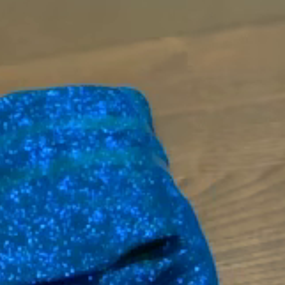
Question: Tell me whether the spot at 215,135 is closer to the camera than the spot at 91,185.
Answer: No

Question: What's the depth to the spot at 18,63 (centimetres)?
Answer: 64 cm

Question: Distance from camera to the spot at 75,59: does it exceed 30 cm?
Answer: Yes

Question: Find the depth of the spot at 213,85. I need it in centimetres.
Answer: 49 cm

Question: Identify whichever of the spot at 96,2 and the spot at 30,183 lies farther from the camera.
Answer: The spot at 96,2

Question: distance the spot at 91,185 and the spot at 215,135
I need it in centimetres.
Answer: 14 cm

